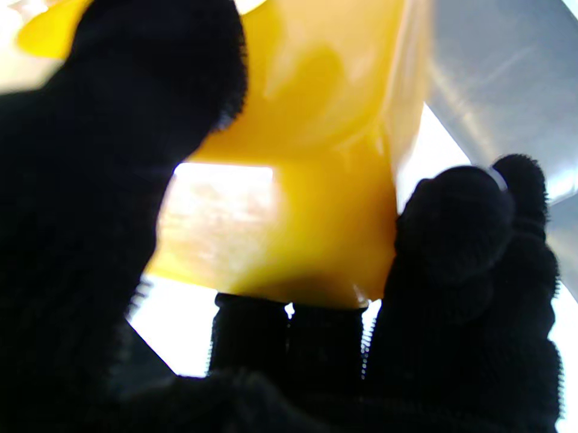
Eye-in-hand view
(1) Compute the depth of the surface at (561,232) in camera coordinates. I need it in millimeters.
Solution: 428
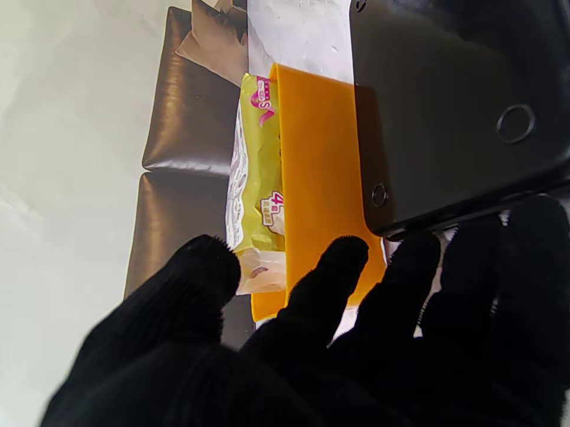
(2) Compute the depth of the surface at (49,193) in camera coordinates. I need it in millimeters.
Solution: 499
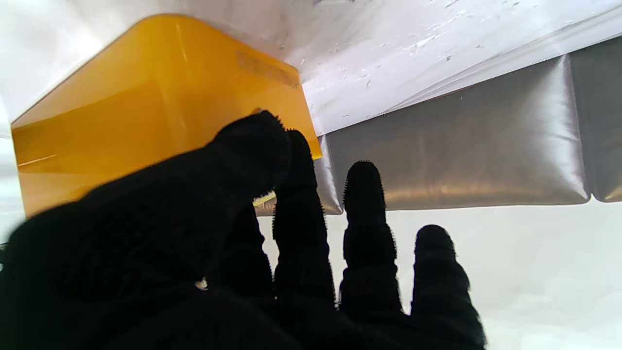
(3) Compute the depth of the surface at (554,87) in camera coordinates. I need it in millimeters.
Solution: 338
